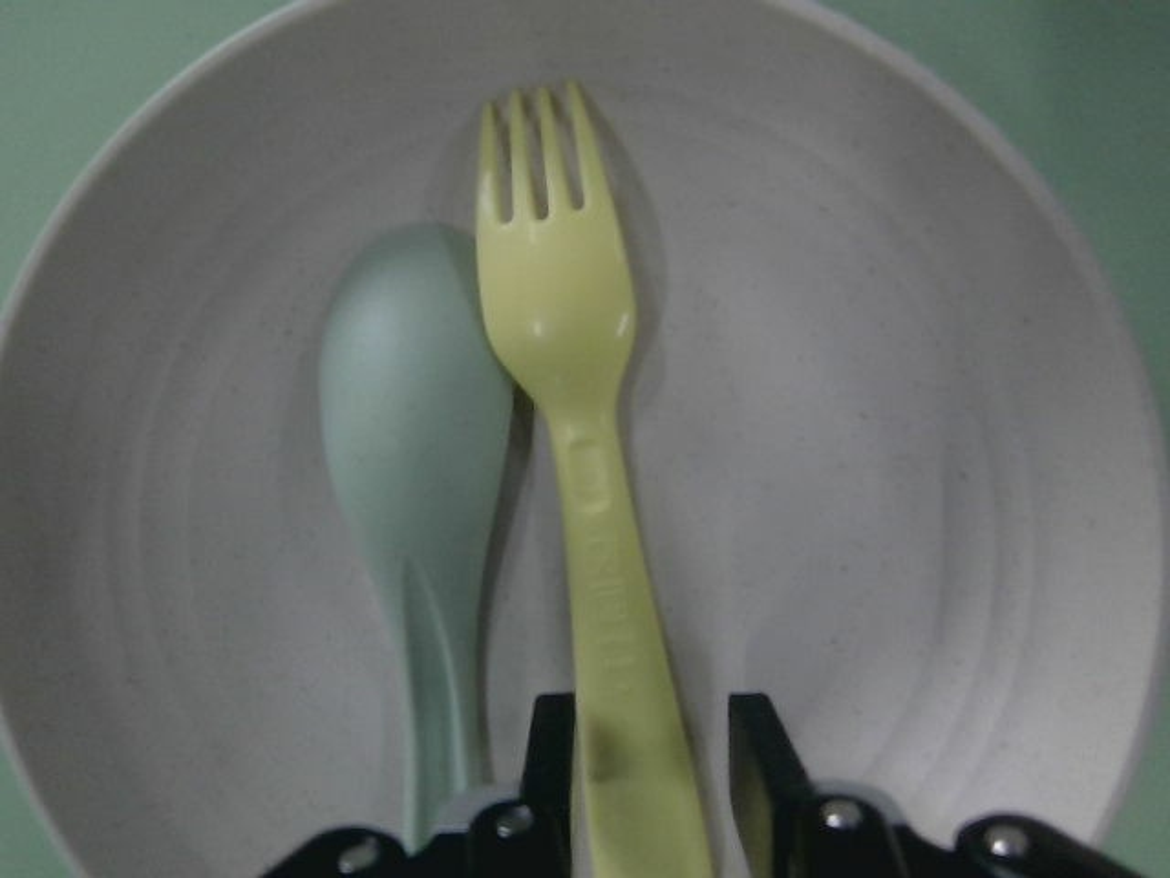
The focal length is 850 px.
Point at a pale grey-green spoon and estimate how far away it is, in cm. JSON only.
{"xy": [417, 421], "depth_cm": 14.2}
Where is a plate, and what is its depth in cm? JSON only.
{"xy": [896, 405], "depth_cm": 15.1}
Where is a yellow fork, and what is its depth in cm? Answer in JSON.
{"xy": [571, 350], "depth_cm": 14.5}
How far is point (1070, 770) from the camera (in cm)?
14.0
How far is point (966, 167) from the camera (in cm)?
13.3
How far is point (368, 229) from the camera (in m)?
0.15
